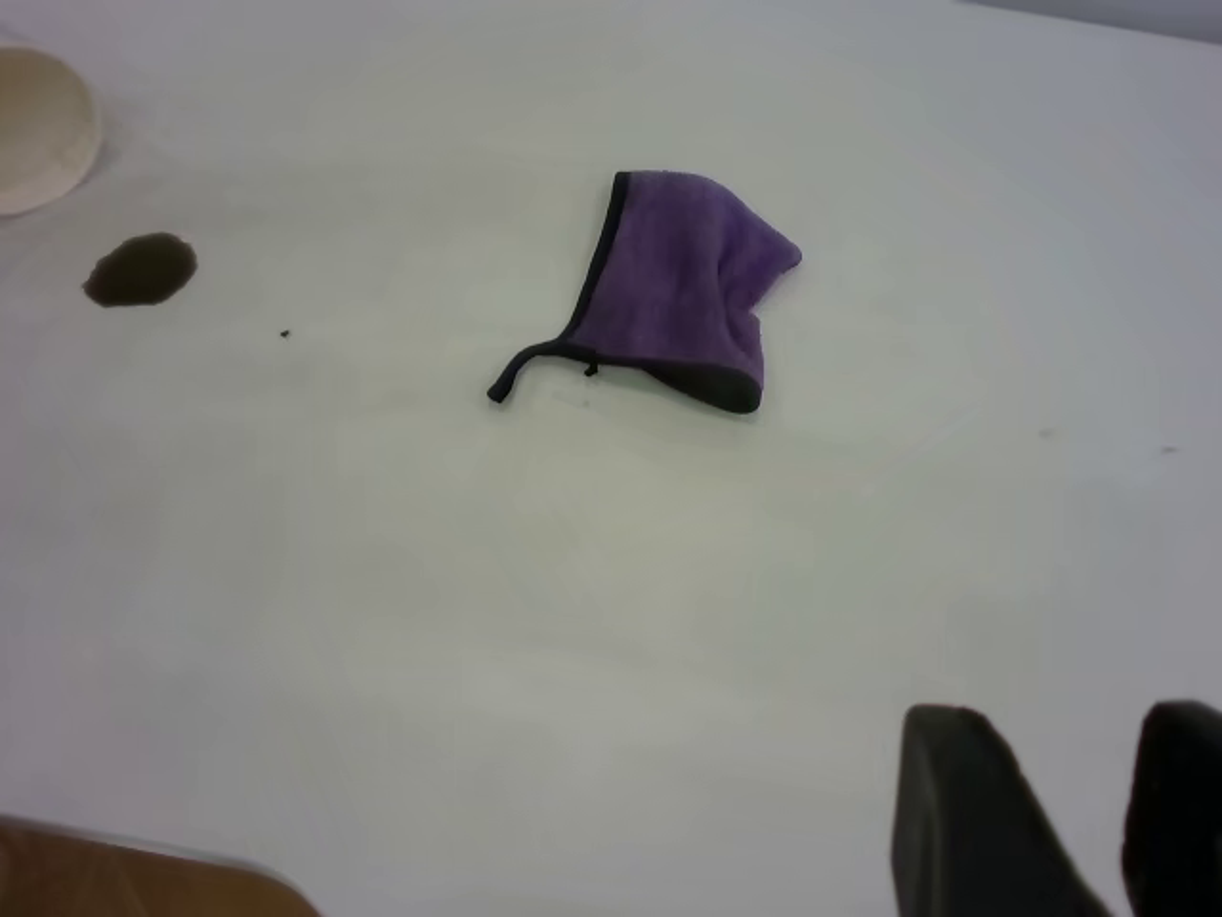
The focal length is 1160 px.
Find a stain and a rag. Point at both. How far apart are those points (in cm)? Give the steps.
Stain: pixel (140, 268), depth ≈ 58.2 cm
Rag: pixel (686, 287), depth ≈ 57.0 cm
Difference in the image plane ≈ 27.1 cm
Depth difference = 58.2 - 57.0 = 1.2 cm
Distance = sqrt(difference in the image plane^2 + depth difference^2) = sqrt(27.1^2 + 1.2^2) = 27.1 cm
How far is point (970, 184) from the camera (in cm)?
63.6
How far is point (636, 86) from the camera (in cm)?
66.1
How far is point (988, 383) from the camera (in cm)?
57.3
